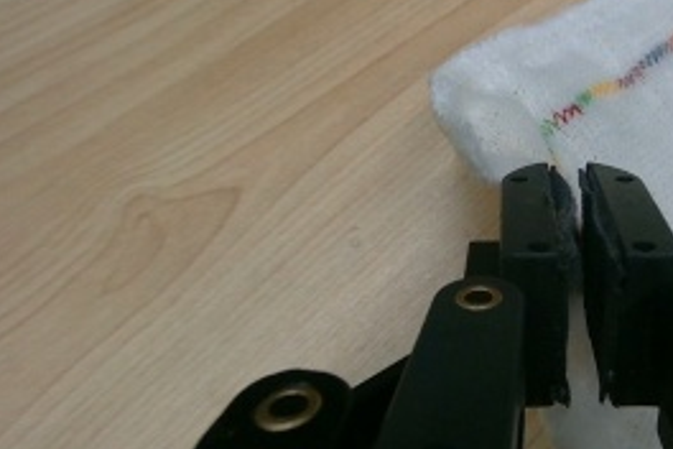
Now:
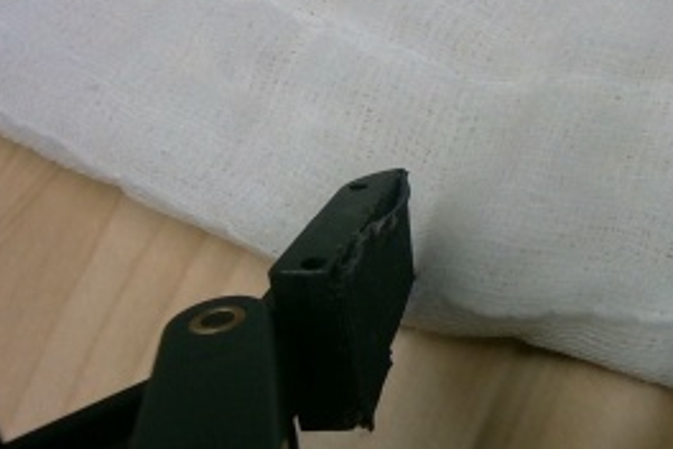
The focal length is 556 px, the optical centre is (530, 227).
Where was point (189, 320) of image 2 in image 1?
on the gripper
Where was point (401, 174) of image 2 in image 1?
on the gripper
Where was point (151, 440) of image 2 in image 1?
on the gripper
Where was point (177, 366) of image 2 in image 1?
on the gripper
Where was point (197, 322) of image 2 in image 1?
on the gripper
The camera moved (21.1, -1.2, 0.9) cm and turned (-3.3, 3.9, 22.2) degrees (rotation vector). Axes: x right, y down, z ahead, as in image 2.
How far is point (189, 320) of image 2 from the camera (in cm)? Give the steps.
Same point in image 1: it moves with the camera, so can't triangulate
Estimated depth ≈ 6.7 cm
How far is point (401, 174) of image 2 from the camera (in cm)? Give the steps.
Same point in image 1: it moves with the camera, so can't triangulate
Estimated depth ≈ 9.4 cm
